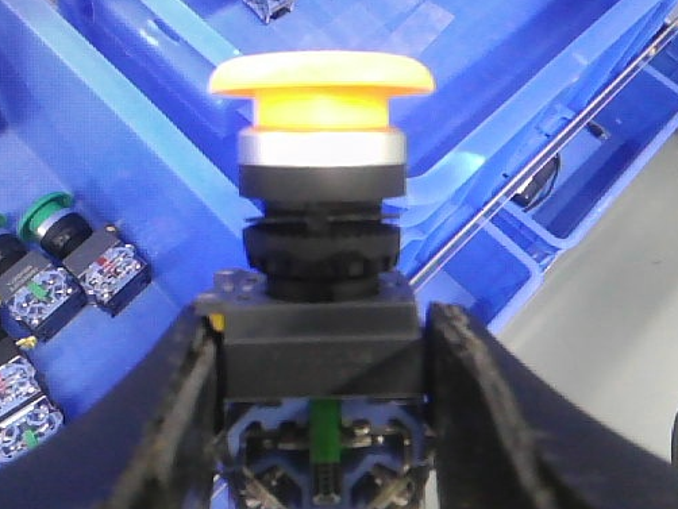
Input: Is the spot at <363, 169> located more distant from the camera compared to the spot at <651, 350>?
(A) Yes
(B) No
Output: (B)
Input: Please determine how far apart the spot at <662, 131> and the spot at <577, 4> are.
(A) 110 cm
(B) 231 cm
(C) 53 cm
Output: (C)
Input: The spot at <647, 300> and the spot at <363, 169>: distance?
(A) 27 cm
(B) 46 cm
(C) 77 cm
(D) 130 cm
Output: (D)
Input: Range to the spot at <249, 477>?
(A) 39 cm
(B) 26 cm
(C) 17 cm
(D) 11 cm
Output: (D)
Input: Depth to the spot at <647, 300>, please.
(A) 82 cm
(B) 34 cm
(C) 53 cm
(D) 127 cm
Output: (D)
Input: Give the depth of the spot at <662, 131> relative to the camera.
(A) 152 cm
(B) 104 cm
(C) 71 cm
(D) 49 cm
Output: (B)
